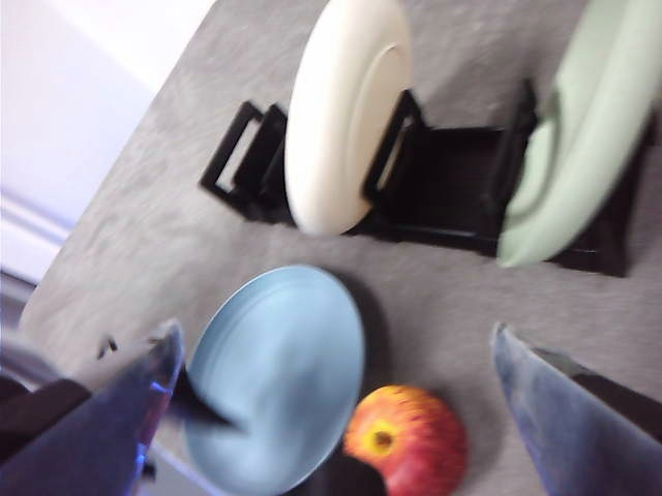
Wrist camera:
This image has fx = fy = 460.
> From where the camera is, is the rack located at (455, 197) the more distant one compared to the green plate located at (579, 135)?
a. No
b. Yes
b.
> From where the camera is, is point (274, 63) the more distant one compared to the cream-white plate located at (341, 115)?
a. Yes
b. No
a.
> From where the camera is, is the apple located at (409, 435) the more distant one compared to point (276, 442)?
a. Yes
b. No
b.
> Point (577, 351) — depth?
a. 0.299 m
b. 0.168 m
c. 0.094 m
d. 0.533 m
a.
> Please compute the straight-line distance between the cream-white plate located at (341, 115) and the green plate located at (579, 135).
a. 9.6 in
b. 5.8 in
b.
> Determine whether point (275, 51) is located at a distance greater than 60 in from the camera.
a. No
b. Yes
a.
